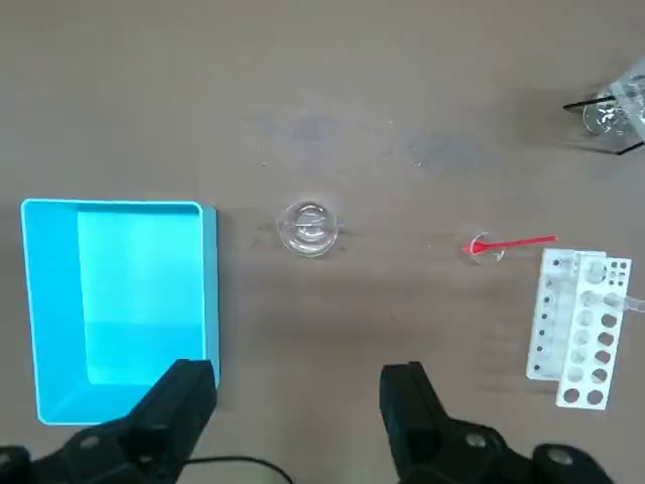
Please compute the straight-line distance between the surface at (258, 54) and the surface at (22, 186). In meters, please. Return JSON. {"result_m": 0.424}
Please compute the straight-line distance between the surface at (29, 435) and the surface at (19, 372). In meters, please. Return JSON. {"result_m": 0.113}
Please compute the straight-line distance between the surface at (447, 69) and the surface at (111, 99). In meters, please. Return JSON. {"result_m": 0.514}
